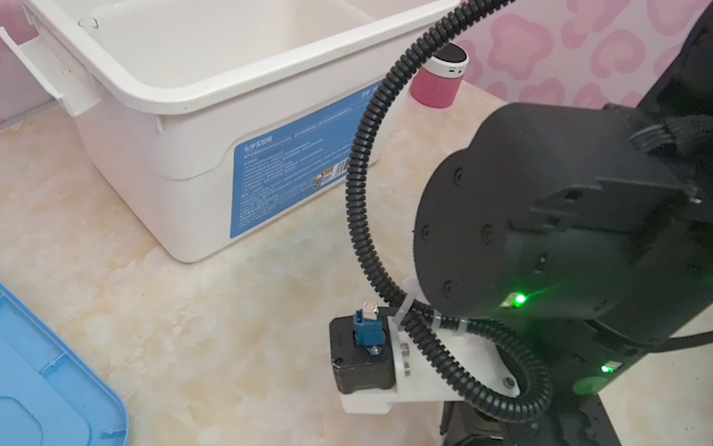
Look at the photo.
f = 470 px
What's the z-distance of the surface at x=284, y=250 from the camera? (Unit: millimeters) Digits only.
439

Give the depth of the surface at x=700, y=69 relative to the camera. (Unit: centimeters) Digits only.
18.0

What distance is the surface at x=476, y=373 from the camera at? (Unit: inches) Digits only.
9.2

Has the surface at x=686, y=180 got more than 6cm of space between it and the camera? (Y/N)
Y.

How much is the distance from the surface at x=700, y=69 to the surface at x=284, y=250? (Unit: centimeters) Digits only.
32.7

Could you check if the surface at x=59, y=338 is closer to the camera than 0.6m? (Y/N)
Y.

